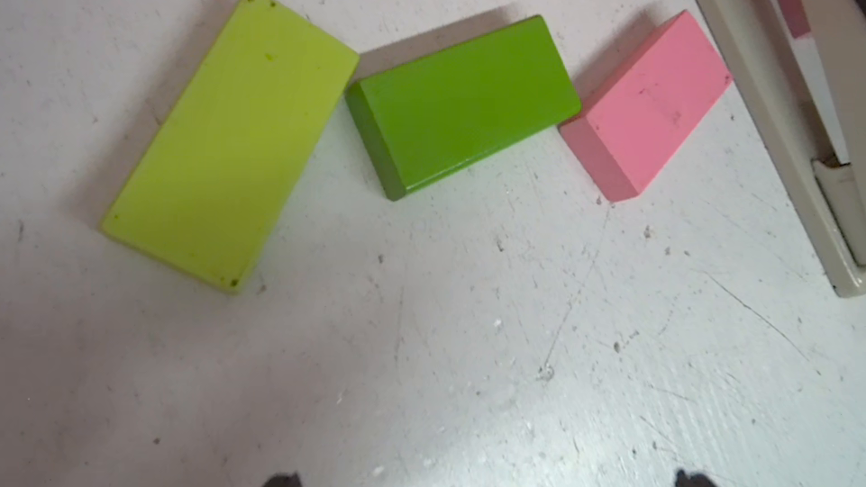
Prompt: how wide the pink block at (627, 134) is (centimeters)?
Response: Something like 3.0 centimeters.

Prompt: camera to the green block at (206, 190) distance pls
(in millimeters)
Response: 128 millimeters.

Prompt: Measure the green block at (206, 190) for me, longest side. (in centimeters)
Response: Estimated 5.8 centimeters.

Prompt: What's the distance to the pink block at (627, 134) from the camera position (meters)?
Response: Maybe 0.179 meters.

